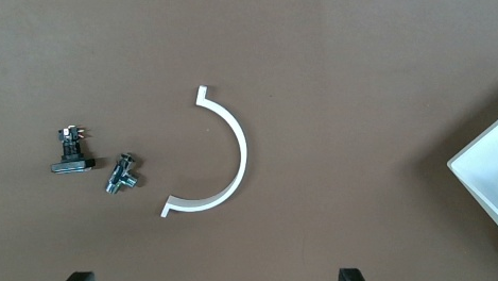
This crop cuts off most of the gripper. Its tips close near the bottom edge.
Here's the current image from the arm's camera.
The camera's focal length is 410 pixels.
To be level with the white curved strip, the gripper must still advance 42.2 centimeters.
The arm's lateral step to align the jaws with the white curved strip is 9.2 centimeters left.
